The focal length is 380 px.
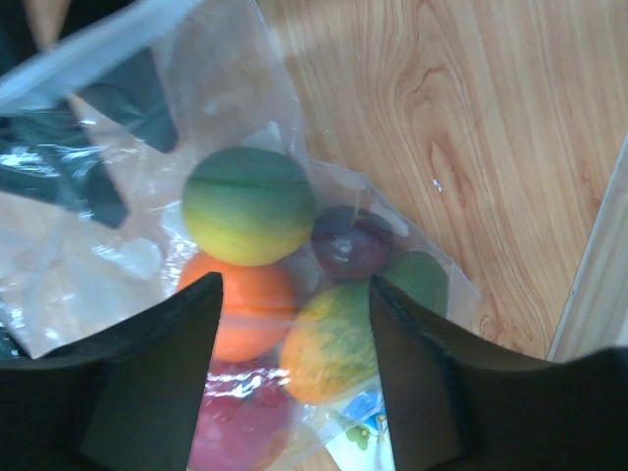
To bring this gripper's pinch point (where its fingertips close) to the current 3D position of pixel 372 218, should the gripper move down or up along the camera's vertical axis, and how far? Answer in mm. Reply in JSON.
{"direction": "up", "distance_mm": 29}

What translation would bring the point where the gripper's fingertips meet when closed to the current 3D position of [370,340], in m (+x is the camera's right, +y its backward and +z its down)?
(0.040, -0.068, 0.042)

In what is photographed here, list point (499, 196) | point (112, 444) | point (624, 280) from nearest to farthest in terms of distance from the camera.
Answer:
point (112, 444)
point (624, 280)
point (499, 196)

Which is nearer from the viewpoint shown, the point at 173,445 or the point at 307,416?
the point at 173,445

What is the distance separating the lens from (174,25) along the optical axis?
248mm

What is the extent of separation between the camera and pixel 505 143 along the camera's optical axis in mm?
241

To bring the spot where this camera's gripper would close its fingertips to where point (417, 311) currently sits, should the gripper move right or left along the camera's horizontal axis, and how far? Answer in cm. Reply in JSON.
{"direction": "right", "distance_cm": 3.5}

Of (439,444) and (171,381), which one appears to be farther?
(171,381)

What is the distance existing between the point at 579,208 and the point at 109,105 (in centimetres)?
29.5

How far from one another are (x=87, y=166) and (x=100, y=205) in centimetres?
2.0

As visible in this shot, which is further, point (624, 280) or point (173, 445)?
point (624, 280)

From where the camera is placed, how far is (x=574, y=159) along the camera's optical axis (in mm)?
238

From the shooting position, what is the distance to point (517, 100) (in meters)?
0.234

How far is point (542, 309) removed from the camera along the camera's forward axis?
0.260 meters

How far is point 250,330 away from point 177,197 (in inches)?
4.55

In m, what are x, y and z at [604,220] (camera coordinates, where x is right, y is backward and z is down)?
(0.183, -0.236, -0.008)

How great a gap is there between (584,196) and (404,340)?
0.708ft

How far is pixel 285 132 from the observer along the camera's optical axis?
255 mm

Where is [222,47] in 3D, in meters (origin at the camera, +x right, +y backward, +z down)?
(-0.058, -0.248, -0.121)

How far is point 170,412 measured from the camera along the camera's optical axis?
0.313ft

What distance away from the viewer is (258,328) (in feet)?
0.728

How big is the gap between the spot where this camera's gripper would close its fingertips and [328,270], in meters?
0.085

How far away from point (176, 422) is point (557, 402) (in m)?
0.090

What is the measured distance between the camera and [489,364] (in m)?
0.064

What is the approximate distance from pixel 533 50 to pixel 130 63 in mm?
233

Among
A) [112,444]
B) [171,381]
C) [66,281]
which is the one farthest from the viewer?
[66,281]

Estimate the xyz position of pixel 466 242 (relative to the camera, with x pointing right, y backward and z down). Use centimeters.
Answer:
(10.5, -25.7, 0.7)
